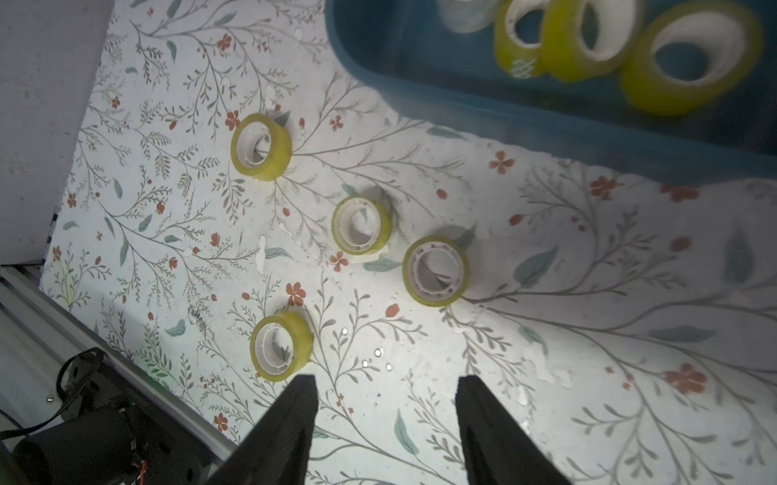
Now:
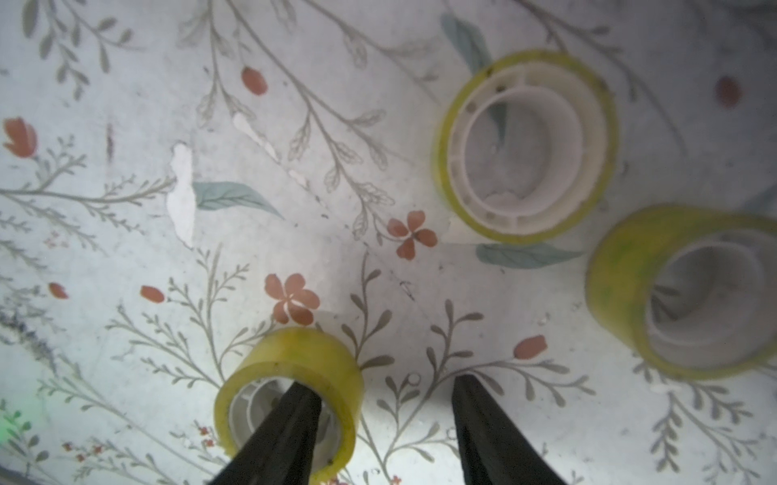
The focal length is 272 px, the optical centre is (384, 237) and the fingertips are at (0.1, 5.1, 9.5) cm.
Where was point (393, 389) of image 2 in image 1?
[336, 338]
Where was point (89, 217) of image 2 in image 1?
[230, 266]
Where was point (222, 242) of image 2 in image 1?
[272, 271]
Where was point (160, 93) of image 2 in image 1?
[258, 219]
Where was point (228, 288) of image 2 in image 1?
[272, 291]
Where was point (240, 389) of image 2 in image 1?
[258, 332]
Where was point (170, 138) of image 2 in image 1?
[259, 233]
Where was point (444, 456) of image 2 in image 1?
[363, 379]
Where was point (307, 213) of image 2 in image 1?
[301, 256]
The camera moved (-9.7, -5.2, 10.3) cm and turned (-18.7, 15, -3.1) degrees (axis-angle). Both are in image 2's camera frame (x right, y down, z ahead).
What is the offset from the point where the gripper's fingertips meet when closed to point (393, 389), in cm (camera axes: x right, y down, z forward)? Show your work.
Same point in image 1: (336, 338)
Lens distortion: small
Corrected for the turn = (336, 338) rotated by (18.7, -15, 3.1) degrees = (259, 244)
Shift in y = 244 − 389 = -145 px
Pixels from centre = 244 − 237 = 7 px
Depth = (focal length × move down − pixels from centre × move ahead) ÷ shift = (272 × (-5.2) − 7 × 10.3) ÷ (-145) = (-1414.4 − 72.1) ÷ (-145) = -1486.5 ÷ (-145) = 10.3 cm
Right of the camera ≈ 0.4 cm
Down from the camera ≈ 5.4 cm
From the fingertips = (right, down, depth) − fingertips = (0.4, 5.4, 10.3) − (0.1, 5.1, 9.5) = (0.3, 0.3, 0.8) cm
Between the fingers? yes
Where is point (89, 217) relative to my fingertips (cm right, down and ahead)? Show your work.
Same point in image 1: (230, 266)
Lens distortion: small, but non-square pixels can throw off triangulation
Depth by eye ≈ 9.3 cm
Right of the camera = (x − centre x) × depth ÷ focal length = (89 − 384) × 9.3 ÷ 272 = -10.1 cm
Down from the camera = (y − centre y) × depth ÷ focal length = (217 − 237) × 9.3 ÷ 272 = -0.7 cm
From the fingertips = (right, down, depth) − fingertips = (-10.1, -0.7, 9.3) − (0.1, 5.1, 9.5) = (-10.2, -5.8, -0.2) cm
Between the fingers? no
